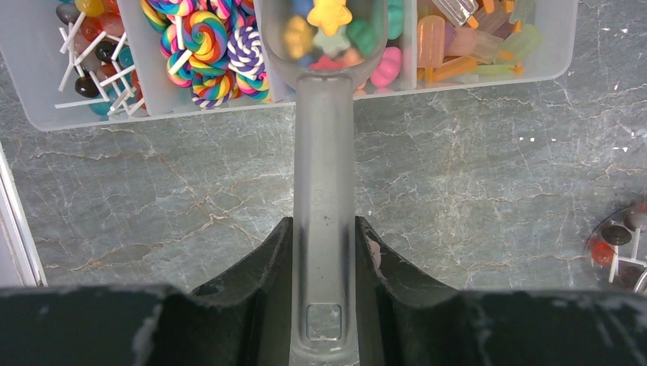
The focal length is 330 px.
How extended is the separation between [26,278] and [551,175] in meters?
0.45

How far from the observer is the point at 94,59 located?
208mm

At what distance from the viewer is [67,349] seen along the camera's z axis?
3.1cm

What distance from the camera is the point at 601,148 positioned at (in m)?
0.22

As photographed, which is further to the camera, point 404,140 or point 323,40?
point 404,140

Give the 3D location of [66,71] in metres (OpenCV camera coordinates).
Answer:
(-0.166, -0.071, 0.206)

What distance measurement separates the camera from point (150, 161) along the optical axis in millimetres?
250

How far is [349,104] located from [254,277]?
90 millimetres

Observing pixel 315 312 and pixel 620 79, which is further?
pixel 620 79

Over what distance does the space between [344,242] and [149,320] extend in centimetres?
10.0

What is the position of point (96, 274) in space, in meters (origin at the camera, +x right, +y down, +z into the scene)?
(-0.207, 0.081, 0.292)

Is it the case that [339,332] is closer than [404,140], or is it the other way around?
[339,332]

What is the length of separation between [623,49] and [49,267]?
46.8 cm

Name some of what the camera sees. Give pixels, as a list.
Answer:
- clear plastic scoop (323, 152)
- clear compartment tray (233, 105)
- candies (329, 15)

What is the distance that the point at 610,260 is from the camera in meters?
0.23

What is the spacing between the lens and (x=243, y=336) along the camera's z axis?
0.170 feet

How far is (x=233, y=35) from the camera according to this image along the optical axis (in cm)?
18.5

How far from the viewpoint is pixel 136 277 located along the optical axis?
289mm
